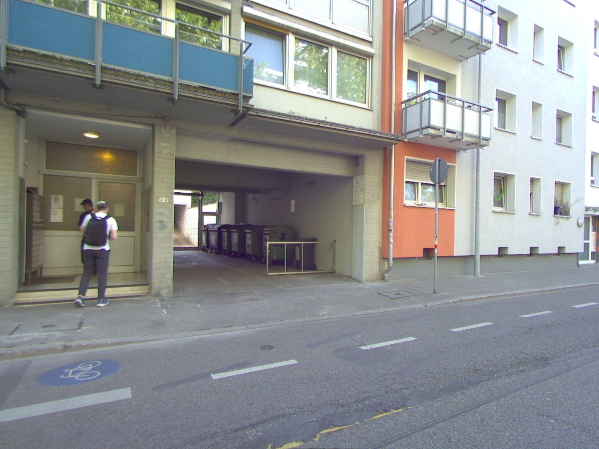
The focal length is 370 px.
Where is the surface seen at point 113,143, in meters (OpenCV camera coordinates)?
(-4.62, -1.93, 9.53)

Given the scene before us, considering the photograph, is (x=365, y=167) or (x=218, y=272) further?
(x=218, y=272)

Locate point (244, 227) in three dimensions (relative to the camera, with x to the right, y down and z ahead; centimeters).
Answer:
(-221, 13, 1513)

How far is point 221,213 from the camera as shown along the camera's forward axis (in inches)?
842

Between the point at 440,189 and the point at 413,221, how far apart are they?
1.83 m

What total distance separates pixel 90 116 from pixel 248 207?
11.5m

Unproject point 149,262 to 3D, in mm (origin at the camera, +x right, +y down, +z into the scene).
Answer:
(-2995, 729, 7616)

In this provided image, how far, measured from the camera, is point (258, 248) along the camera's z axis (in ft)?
48.3

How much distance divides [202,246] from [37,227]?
1258 centimetres

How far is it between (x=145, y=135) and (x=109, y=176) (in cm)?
175

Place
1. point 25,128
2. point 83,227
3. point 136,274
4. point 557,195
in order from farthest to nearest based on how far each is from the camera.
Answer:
point 557,195 → point 136,274 → point 25,128 → point 83,227

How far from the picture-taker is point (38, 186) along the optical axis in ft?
29.1

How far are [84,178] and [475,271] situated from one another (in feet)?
37.2

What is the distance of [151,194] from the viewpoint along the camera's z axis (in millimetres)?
7575

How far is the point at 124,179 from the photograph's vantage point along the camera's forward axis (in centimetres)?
965

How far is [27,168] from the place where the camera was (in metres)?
8.62

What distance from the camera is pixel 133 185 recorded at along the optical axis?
9734 mm

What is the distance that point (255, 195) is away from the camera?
699 inches

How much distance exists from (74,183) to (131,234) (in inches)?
67.1

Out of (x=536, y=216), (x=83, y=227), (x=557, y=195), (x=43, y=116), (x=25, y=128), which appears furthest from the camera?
(x=557, y=195)

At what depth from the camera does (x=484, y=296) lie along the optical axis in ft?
27.9

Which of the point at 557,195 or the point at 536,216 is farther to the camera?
the point at 557,195

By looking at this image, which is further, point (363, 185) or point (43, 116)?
point (363, 185)
